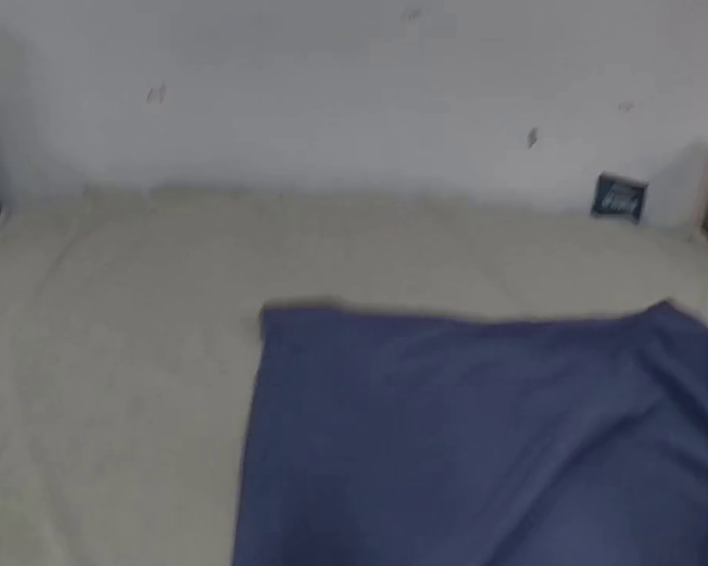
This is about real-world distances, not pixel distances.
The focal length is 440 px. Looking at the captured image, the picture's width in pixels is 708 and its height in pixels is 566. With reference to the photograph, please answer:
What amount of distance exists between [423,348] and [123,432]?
0.293 metres

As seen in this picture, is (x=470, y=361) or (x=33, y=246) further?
(x=33, y=246)

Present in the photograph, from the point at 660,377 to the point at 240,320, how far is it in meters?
0.475

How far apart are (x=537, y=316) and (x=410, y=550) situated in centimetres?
37.4

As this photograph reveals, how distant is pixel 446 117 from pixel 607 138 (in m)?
0.474

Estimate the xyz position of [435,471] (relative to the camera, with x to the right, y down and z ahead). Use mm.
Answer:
(62, 136, 302)

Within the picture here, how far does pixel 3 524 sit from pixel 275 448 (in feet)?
0.718

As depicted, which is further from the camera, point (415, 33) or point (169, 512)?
point (415, 33)

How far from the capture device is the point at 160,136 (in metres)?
1.115

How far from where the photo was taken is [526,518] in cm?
26.8

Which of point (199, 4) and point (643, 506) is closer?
point (643, 506)

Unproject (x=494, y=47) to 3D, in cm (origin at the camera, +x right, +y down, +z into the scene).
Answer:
(36.5, -62.2, 103.6)

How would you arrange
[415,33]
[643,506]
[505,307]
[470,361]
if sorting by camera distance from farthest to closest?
[415,33], [505,307], [470,361], [643,506]

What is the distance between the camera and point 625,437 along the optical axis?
0.348m

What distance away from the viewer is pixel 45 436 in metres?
0.296

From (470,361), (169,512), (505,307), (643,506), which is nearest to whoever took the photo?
(169,512)

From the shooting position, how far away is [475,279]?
61.2 centimetres

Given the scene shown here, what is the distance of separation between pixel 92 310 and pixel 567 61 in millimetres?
1227

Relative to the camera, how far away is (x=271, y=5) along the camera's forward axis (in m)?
0.988

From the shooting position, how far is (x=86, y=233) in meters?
0.741

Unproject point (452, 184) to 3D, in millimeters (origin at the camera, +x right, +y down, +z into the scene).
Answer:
(265, -272, 1190)

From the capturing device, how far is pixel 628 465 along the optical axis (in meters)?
0.319

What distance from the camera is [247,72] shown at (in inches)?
41.65
